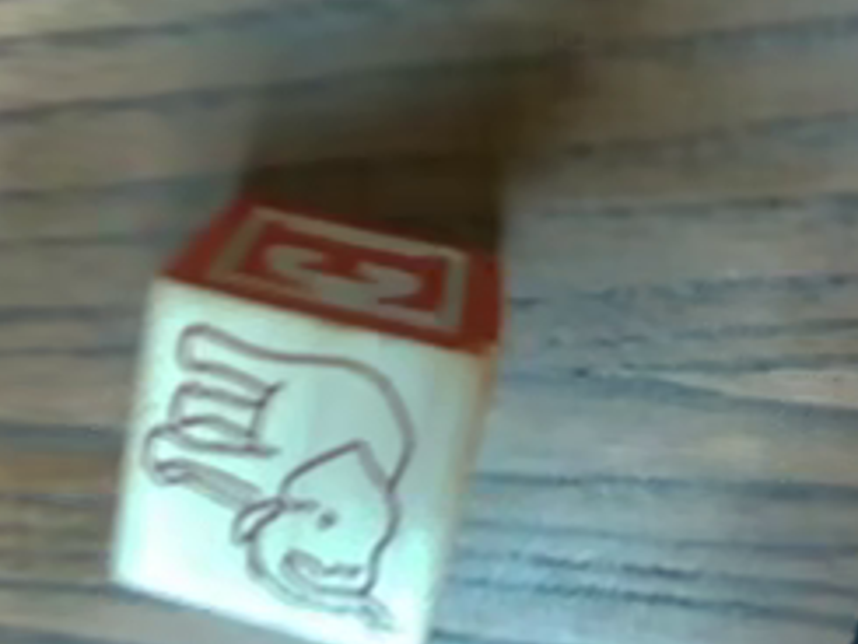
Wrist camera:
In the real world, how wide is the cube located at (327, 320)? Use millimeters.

Around 29 millimeters, I'd say.

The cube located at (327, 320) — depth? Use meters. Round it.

The camera is 0.09 meters from the cube located at (327, 320).

